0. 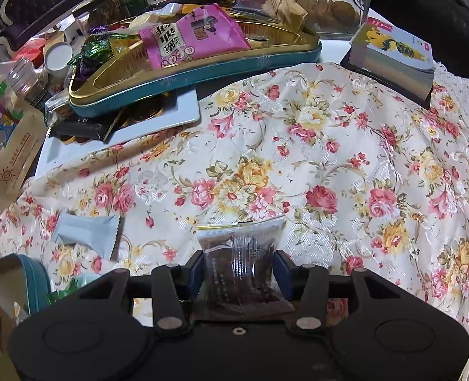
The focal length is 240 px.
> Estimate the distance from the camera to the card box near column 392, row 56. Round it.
Around 20 centimetres.
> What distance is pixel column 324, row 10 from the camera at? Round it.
25 centimetres or so.
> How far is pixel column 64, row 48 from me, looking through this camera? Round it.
25 centimetres or so.
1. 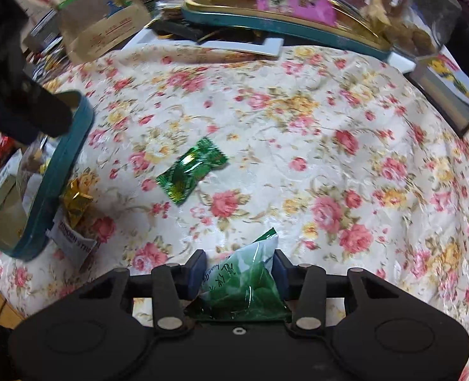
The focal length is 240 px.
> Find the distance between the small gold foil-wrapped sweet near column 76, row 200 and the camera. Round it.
It's roughly 18 centimetres from the lens.
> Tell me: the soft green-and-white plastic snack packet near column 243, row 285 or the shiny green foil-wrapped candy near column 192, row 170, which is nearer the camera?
The soft green-and-white plastic snack packet is closer.
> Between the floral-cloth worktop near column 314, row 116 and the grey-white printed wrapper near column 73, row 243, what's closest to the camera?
Closer: the grey-white printed wrapper
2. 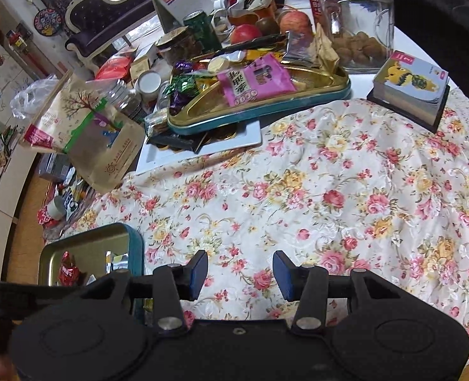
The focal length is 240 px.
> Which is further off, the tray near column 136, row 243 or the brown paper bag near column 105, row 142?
The brown paper bag is farther.
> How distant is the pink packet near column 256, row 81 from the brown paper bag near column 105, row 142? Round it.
I'd say 28 centimetres.
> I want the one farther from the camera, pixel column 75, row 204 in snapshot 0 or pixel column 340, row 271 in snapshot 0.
Pixel column 75, row 204 in snapshot 0 is further away.
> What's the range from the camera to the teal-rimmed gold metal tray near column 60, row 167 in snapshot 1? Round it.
19 centimetres.
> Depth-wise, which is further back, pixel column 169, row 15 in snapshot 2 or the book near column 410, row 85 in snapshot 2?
Pixel column 169, row 15 in snapshot 2 sits farther back.
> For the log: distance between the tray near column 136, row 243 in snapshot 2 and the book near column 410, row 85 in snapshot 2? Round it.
Roughly 47 centimetres in a straight line.
